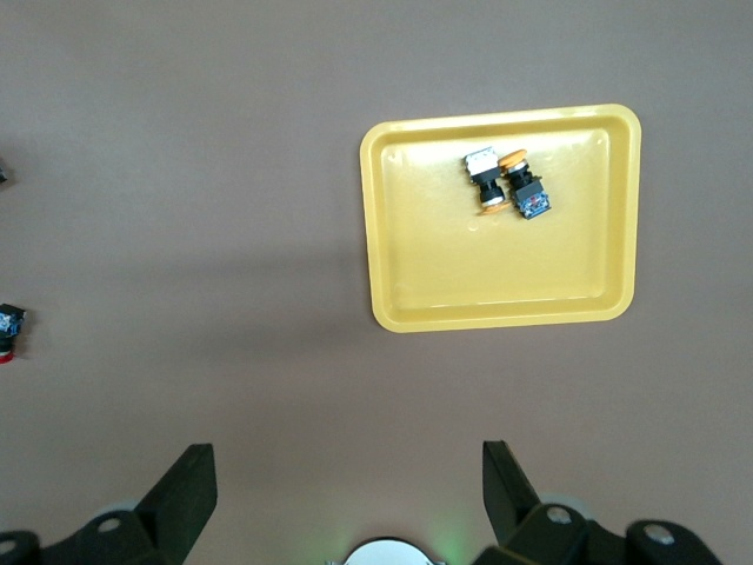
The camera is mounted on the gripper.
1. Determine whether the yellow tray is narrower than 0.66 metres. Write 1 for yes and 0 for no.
1
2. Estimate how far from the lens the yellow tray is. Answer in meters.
0.603
